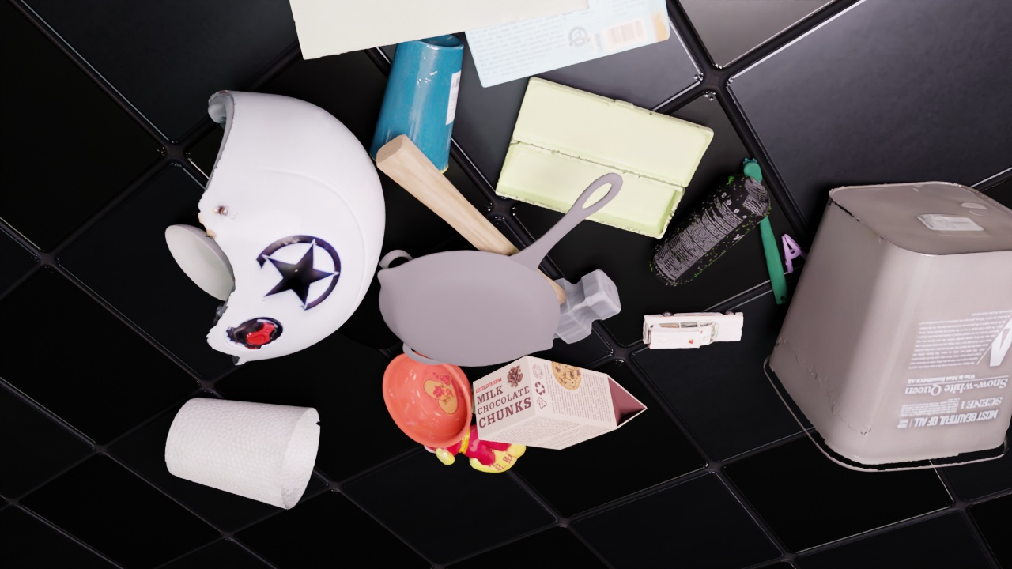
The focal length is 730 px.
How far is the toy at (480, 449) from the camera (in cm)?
97.1
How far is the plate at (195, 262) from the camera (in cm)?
82.5
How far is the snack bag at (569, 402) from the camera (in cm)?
88.4
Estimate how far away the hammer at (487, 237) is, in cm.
73.8
